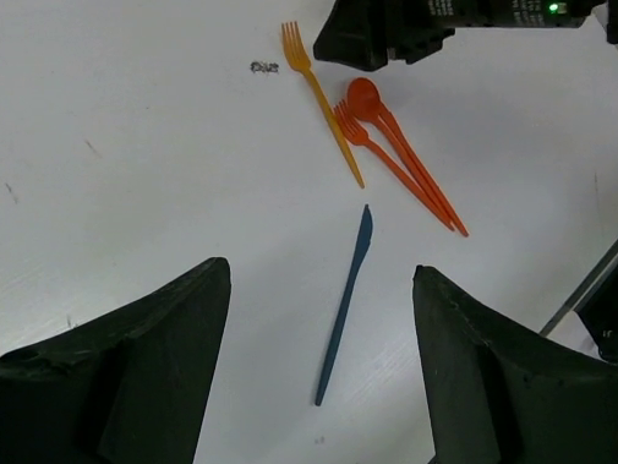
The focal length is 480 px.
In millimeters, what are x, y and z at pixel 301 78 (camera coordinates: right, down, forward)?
(-7, -152, 474)

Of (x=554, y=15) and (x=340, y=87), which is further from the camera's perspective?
(x=340, y=87)

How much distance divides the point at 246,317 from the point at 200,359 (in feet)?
0.917

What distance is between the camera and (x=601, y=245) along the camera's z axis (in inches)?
22.75

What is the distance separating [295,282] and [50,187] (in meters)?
0.204

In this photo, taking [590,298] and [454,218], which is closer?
[454,218]

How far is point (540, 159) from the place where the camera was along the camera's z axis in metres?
0.573

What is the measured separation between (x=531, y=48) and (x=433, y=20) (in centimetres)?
39.3

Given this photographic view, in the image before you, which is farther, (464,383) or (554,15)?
(554,15)

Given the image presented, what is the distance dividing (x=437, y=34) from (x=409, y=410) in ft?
1.045

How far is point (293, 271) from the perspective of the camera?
0.423 m

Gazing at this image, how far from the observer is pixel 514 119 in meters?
0.574

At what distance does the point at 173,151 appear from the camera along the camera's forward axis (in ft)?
1.343

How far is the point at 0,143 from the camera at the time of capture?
14.31 inches

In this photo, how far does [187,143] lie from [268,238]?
0.348ft

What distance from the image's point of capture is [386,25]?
32.9 cm

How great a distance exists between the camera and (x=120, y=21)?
42.0cm

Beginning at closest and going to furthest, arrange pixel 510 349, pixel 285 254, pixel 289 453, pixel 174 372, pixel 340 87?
pixel 510 349, pixel 174 372, pixel 289 453, pixel 285 254, pixel 340 87

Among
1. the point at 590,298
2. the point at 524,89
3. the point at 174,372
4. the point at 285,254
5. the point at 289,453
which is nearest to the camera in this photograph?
the point at 174,372

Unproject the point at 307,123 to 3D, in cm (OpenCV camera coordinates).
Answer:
(-0.1, -10.5, 46.4)

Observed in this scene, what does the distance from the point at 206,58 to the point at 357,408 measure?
0.340 meters

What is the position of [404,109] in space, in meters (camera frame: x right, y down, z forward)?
(0.104, -0.133, 0.513)

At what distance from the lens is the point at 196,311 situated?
118mm
